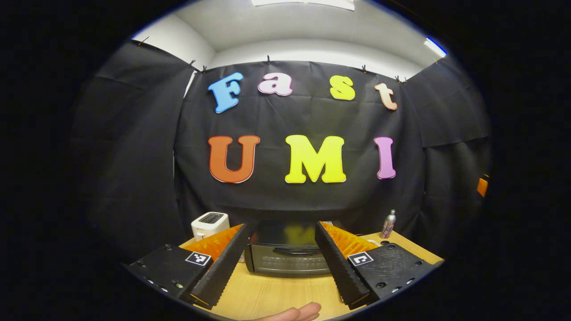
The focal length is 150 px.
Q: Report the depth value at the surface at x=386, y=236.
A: Around 51.3 cm.
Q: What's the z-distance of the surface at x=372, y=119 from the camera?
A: Around 78.8 cm.
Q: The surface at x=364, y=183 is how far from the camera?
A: Around 75.0 cm.
